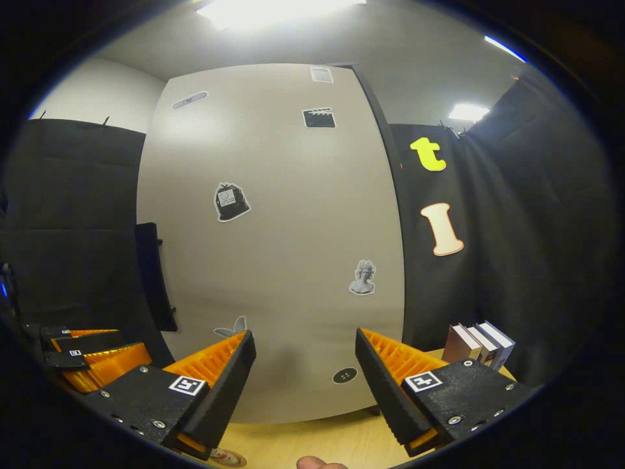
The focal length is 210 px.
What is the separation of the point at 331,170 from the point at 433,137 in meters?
1.246

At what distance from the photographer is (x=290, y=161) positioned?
26.8 cm

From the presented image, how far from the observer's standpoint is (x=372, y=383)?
91mm

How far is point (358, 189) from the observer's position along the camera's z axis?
0.290 metres

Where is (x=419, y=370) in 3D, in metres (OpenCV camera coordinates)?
(0.058, 0.081, 0.077)

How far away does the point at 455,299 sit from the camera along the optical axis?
73.4cm

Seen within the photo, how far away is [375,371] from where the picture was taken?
93 mm

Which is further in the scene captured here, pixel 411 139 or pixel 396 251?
pixel 411 139

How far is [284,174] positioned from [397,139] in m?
1.189

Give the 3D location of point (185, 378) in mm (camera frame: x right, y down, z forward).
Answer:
(-59, 76, 60)

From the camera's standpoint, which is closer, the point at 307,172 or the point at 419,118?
the point at 307,172

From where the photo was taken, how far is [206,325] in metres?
0.241

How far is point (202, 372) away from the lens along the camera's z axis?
0.249ft

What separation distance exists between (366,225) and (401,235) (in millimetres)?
61

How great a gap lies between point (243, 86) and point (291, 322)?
17.72 inches

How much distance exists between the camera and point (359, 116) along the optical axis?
29.9 centimetres

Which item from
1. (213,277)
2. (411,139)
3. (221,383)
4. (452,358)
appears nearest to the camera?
(221,383)

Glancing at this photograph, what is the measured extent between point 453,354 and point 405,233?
42.1 cm

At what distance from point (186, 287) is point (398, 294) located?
314 mm

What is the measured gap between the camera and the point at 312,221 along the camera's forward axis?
0.275 m

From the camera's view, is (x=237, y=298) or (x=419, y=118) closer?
(x=237, y=298)

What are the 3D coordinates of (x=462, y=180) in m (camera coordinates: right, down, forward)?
(0.833, -0.340, 0.893)

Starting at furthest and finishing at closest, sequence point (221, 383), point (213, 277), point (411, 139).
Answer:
point (411, 139), point (213, 277), point (221, 383)
